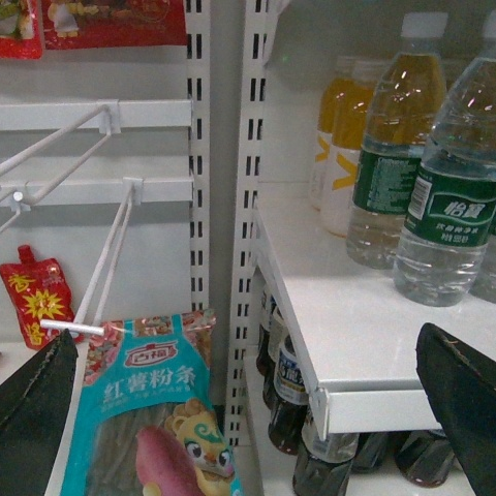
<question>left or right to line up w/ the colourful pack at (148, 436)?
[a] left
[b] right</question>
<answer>a</answer>
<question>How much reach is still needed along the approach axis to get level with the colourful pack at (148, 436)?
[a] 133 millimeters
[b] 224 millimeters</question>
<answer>b</answer>
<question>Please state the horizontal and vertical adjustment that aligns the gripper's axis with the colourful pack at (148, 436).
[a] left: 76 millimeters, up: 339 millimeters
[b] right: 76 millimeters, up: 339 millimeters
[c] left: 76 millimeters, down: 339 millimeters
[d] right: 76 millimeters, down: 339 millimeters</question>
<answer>c</answer>
